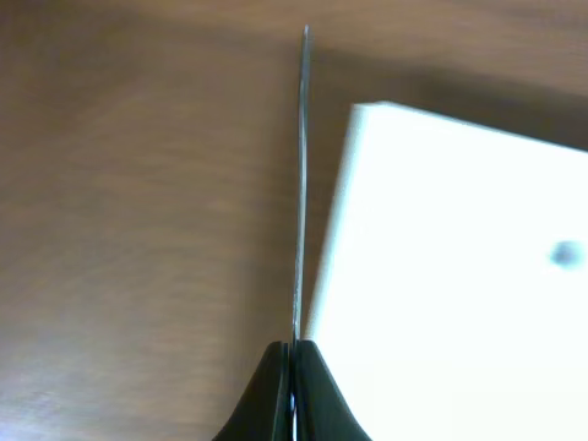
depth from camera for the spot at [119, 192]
Roughly 22.5 cm
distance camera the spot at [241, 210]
Roughly 22.8 cm
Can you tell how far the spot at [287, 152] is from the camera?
Roughly 22.5 cm
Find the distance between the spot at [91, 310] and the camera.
Roughly 23.0 cm
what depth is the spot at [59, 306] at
Roughly 23.0 cm
